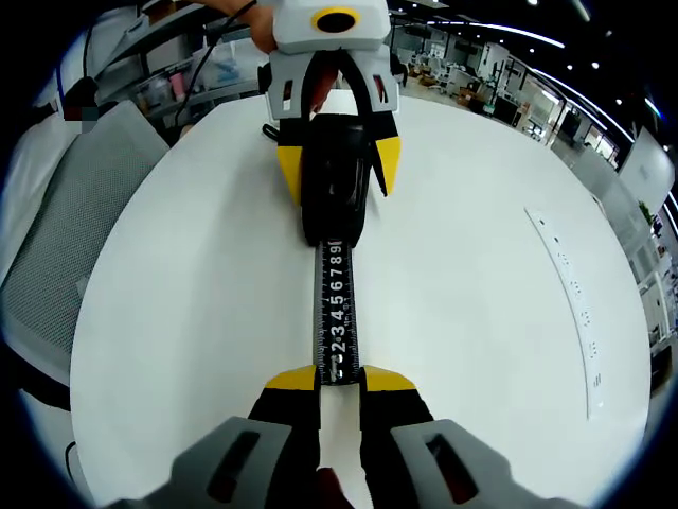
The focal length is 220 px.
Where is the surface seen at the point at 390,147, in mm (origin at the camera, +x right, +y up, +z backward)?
(37, 89, -156)

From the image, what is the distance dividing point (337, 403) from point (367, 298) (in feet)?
0.244

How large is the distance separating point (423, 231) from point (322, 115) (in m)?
0.130

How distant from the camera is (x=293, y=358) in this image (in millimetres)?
130

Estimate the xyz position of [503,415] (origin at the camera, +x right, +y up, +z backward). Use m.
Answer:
(0.121, -0.115, -0.106)

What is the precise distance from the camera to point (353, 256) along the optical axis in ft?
0.571

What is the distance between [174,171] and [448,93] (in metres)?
5.312

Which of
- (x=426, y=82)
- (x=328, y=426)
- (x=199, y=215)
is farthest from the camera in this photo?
(x=426, y=82)

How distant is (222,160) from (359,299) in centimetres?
25.6

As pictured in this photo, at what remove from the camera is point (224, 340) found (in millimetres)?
131

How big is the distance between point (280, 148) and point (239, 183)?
3.87 inches

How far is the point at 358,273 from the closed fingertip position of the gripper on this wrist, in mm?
68

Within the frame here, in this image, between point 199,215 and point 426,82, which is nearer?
point 199,215

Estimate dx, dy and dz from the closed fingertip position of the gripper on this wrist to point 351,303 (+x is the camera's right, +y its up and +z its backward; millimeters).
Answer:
(1, 36, -9)

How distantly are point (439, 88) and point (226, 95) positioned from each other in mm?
4768

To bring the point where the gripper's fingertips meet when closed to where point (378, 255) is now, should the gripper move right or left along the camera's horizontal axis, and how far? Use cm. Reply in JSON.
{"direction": "right", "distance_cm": 2.4}

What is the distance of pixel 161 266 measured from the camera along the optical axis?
6.18 inches

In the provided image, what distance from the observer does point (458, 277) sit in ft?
0.554

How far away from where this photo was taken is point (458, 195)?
22.9cm

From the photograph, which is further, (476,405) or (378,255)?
(378,255)

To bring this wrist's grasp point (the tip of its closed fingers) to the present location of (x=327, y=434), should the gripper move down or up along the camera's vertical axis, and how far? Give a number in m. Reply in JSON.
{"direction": "down", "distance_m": 0.041}

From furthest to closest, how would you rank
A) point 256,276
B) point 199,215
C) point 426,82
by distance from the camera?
1. point 426,82
2. point 199,215
3. point 256,276

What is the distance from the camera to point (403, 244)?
184 mm

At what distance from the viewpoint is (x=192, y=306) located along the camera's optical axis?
0.464ft

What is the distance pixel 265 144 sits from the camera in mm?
270

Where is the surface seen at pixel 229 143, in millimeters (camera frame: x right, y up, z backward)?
(-175, 182, -277)
